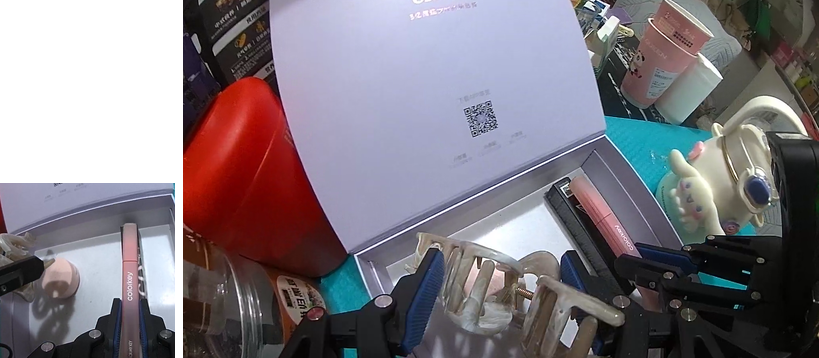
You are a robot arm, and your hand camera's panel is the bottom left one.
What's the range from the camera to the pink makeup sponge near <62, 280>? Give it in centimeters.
18.6 centimeters
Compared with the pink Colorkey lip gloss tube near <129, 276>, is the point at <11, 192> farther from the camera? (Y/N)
Y
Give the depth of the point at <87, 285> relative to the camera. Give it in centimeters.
19.3 centimeters
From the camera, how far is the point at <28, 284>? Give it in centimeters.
13.6 centimeters
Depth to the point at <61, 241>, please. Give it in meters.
0.221 meters
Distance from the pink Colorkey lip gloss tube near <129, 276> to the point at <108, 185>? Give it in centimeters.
8.9 centimeters
